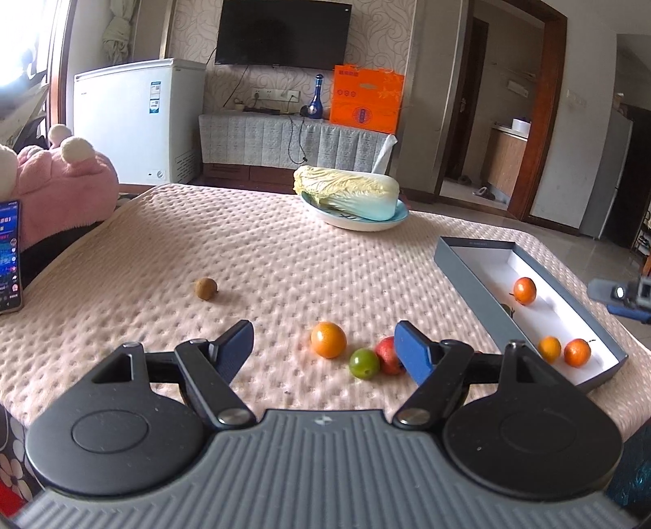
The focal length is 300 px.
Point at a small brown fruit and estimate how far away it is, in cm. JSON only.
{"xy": [204, 287], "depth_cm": 30.7}
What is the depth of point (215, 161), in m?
1.844
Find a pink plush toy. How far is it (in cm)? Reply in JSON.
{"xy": [73, 175], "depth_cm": 33.2}
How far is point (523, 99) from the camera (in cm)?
282.4
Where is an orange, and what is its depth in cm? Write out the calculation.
Position in the image: (328, 338)
Endpoints: (311, 340), (346, 340)
Apparent span = 346 - 311 = 35 px
Real span ≈ 3.2 cm
Distance from the camera = focal length × real span / apparent span = 300 × 3.2 / 35 = 27.4 cm
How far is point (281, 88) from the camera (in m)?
1.971
